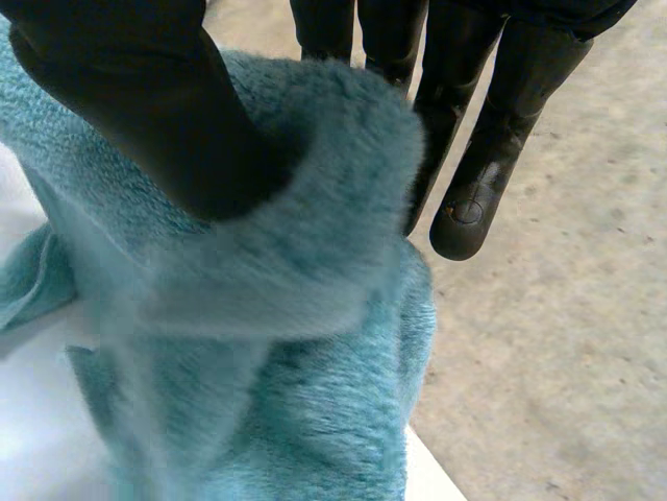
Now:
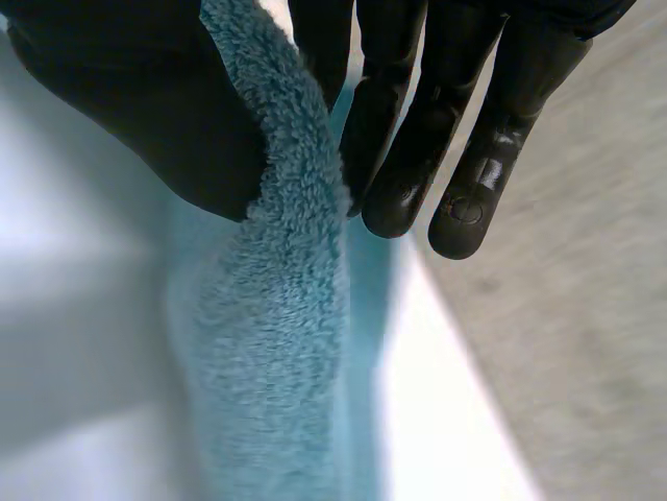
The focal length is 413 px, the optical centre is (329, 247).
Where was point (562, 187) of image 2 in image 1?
[470, 269]
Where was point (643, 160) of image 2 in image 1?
[530, 233]
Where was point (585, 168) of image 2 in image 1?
[484, 249]
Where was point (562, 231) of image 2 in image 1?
[481, 310]
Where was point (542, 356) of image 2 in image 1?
[497, 436]
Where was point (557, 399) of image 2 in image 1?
[523, 477]
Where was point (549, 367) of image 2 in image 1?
[507, 446]
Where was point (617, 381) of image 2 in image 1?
[571, 446]
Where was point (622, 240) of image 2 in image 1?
[535, 309]
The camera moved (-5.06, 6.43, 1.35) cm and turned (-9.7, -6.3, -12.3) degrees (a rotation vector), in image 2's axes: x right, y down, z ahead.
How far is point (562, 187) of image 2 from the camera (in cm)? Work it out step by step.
Match in image 1: (470, 269)
Lens distortion: small
Corrected for the turn = (470, 269) rotated by (9.7, 6.3, 12.3) degrees = (522, 235)
Disparity in y = 235 - 187 = 48 px
Pixels from centre = 235 - 247 = -12 px
Depth = (focal length * move down - pixels from centre * move ahead) / disparity = (413 * 6.43 - (-12) * 1.35) / 48 = (2655.59 - (-16.2)) / 48 = 2671.79 / 48 = 55.7 cm
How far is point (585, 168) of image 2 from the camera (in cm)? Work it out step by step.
Match in image 1: (484, 249)
Lens distortion: small
Corrected for the turn = (484, 249) rotated by (9.7, 6.3, 12.3) degrees = (543, 218)
Disparity in y = 218 - 168 = 50 px
Pixels from centre = 218 - 247 = -29 px
Depth = (focal length * move down - pixels from centre * move ahead) / disparity = (413 * 6.43 - (-29) * 1.35) / 50 = (2655.59 - (-39.15)) / 50 = 2694.74 / 50 = 53.9 cm
